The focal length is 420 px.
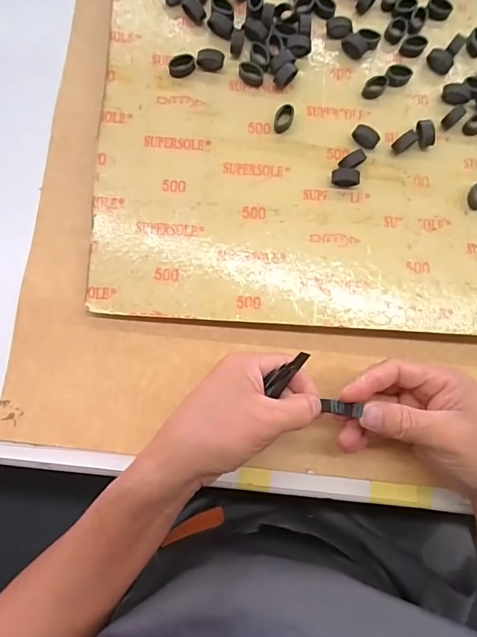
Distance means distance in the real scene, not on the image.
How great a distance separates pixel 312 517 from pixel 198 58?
444 millimetres

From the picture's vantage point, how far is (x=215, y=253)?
0.33 meters

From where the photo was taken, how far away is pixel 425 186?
344mm

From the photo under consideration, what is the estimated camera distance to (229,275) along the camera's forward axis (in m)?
0.33

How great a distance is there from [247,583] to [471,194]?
0.34m

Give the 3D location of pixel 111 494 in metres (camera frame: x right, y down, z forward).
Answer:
(-0.078, 0.108, 0.259)

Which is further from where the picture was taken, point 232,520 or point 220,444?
point 232,520

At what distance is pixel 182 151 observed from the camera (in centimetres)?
34.4

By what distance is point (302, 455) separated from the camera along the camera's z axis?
12.91 inches

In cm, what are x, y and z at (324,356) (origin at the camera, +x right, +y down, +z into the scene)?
(6.9, 3.1, 33.9)

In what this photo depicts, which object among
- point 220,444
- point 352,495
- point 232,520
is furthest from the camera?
point 232,520

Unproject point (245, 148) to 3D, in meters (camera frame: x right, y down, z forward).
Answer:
(0.006, -0.139, 0.345)

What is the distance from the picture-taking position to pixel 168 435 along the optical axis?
0.26 m

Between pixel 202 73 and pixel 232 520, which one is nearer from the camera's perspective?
pixel 202 73

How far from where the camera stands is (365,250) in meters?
0.34

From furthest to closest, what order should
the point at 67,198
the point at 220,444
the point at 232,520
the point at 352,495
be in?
the point at 232,520 > the point at 67,198 > the point at 352,495 > the point at 220,444

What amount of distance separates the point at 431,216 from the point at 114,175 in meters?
0.26

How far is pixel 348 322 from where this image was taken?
0.33m

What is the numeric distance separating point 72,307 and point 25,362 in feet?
0.18

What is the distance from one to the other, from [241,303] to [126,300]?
3.58 inches

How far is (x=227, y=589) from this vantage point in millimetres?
288

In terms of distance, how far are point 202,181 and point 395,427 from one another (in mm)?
234

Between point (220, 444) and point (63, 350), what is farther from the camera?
point (63, 350)
